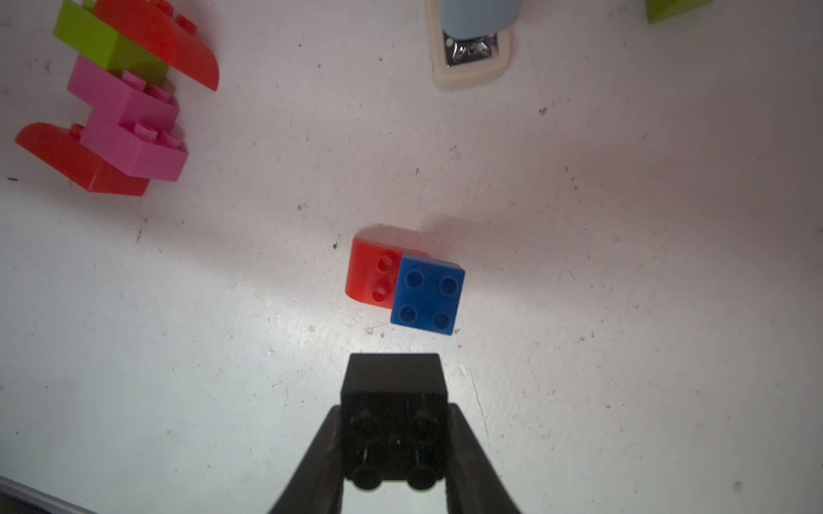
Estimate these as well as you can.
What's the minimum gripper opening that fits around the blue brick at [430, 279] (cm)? 3.1 cm
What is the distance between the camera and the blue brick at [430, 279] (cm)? 13.9 cm
